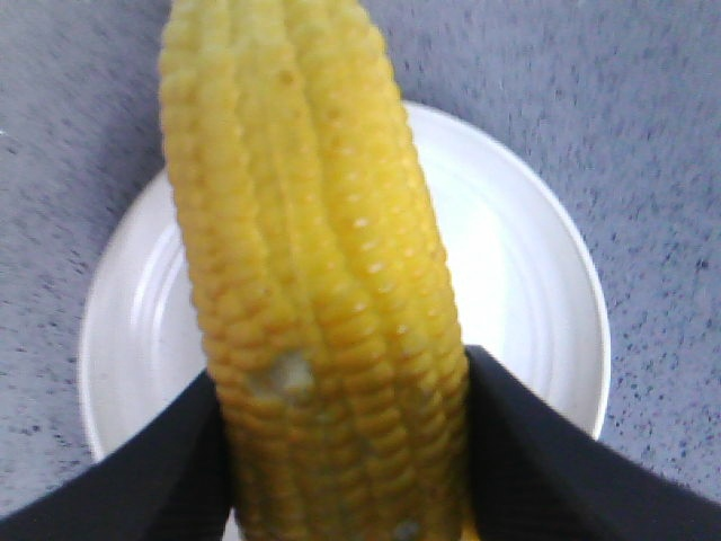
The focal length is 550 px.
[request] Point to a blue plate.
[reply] blue plate not visible
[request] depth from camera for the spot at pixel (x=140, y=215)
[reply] approx. 210 mm
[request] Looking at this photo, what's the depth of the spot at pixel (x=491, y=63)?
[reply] approx. 251 mm
